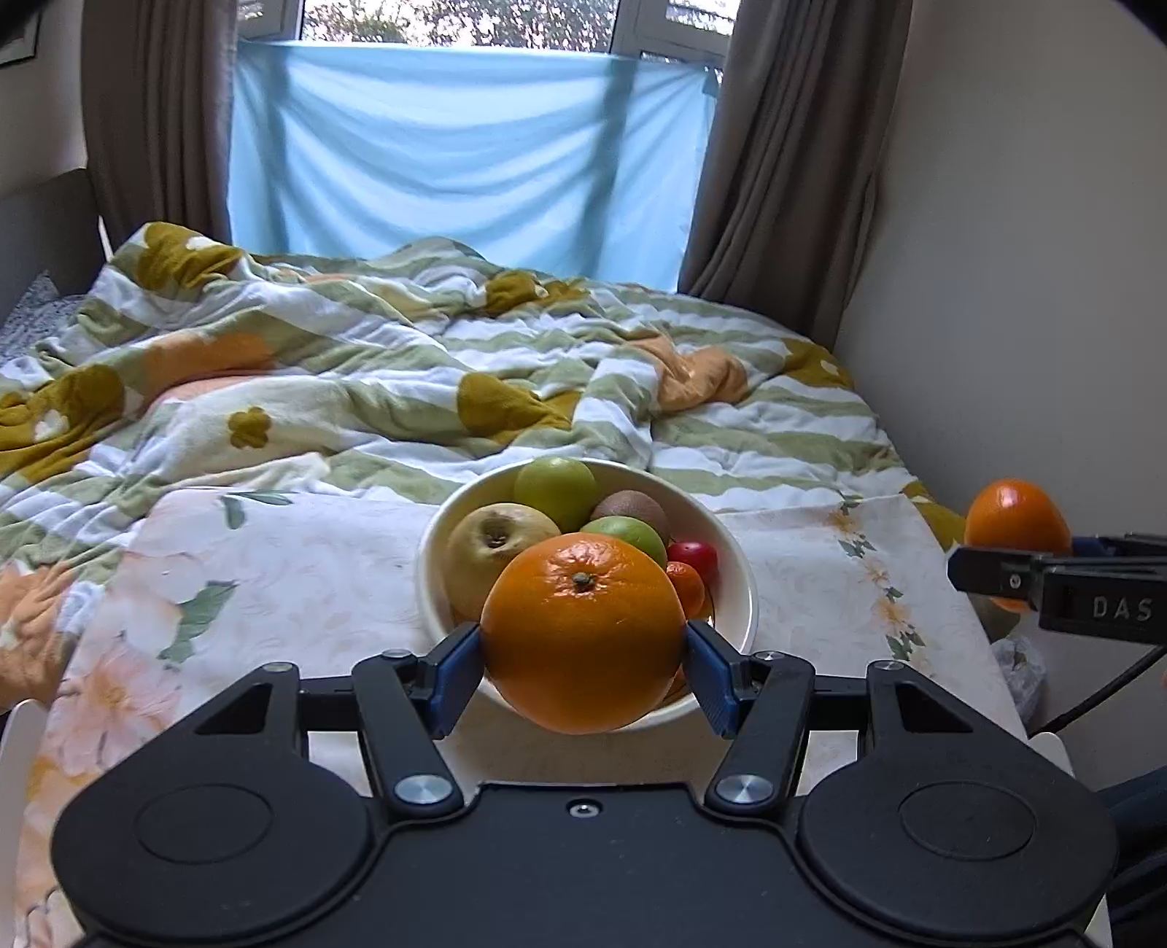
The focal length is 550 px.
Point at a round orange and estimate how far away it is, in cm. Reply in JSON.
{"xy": [581, 617], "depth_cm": 12.4}
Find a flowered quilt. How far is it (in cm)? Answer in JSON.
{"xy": [216, 386], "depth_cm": 65.8}
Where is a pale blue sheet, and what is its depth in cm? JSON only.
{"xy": [556, 162], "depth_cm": 122.2}
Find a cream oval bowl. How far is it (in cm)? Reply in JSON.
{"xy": [735, 597], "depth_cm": 31.9}
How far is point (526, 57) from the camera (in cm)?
101.0
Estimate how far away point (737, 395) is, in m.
0.92
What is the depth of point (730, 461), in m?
0.80
